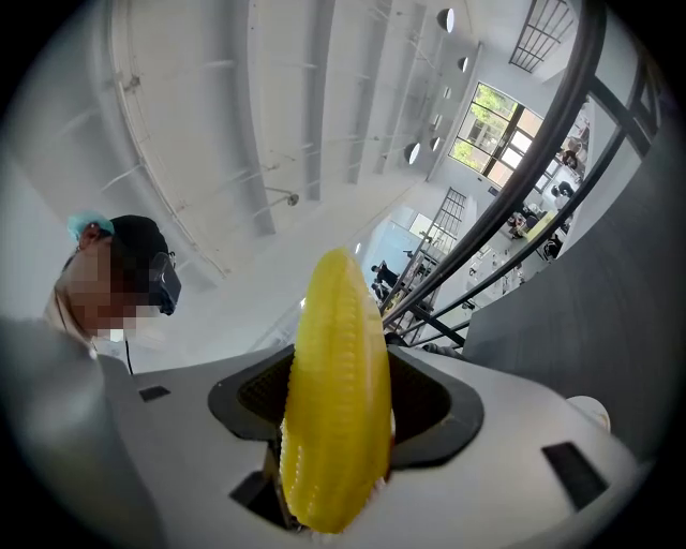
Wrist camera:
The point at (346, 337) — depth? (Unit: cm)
7.0 centimeters from the camera.
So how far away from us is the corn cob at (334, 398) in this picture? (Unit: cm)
5.7 centimeters.
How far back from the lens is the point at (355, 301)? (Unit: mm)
Looks like 81 millimeters.
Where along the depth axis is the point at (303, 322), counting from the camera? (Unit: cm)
8.1 centimeters from the camera.
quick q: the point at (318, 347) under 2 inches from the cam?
no
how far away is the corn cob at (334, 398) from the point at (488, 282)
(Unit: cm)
Best guess: 77.6 centimeters.
